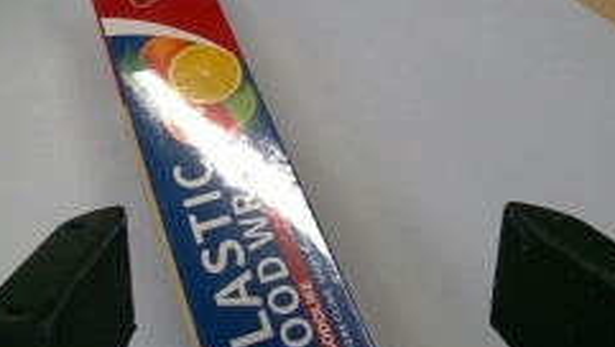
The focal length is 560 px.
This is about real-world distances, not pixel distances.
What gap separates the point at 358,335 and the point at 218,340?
0.140ft

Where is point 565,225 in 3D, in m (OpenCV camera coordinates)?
(0.040, 0.008, 0.090)

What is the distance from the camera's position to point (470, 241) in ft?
0.821

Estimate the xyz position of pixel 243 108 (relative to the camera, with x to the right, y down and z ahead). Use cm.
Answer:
(-2.4, -2.4, 20.9)

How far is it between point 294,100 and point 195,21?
71 millimetres

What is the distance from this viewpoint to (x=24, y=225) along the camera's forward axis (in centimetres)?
23.6

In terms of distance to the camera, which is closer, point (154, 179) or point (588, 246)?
point (588, 246)

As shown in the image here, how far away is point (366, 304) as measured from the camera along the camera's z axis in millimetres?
231

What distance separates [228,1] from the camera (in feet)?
1.035

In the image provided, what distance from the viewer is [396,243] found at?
247 mm

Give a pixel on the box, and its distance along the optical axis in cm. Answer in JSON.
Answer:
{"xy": [238, 213], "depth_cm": 18.6}

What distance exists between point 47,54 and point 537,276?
27.6 centimetres

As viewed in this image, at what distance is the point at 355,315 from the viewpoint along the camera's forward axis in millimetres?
171

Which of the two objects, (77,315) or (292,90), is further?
(292,90)

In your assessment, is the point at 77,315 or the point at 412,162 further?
the point at 412,162

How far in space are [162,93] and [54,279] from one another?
14.9 cm

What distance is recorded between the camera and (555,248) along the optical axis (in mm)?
84

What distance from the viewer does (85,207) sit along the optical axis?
0.243 meters
